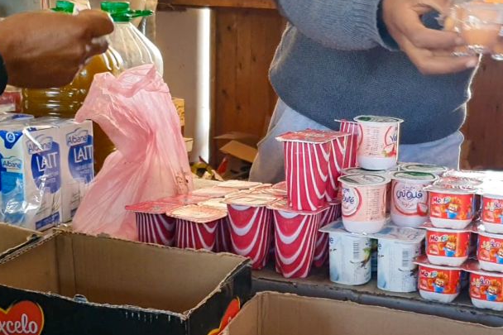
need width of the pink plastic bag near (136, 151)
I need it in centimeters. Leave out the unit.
19.1
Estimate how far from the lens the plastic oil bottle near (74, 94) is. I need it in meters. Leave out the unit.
1.861
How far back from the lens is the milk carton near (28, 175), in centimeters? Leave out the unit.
155.2
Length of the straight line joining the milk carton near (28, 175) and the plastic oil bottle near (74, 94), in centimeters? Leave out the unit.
34.3
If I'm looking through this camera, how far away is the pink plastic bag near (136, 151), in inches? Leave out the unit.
64.0
